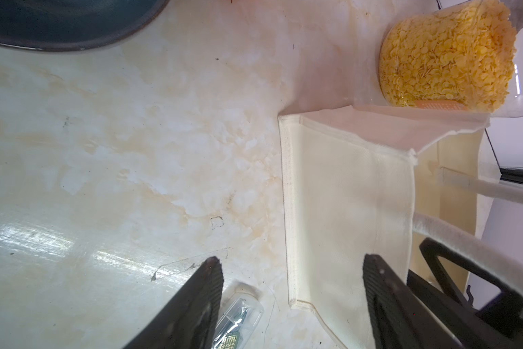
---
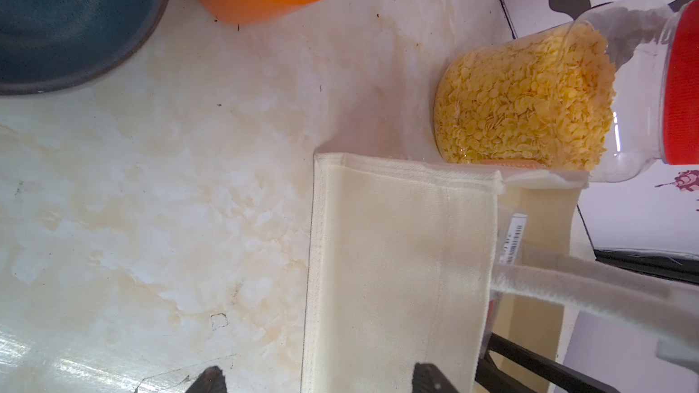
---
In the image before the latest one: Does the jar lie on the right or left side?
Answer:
Right
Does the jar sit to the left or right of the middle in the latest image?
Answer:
Right
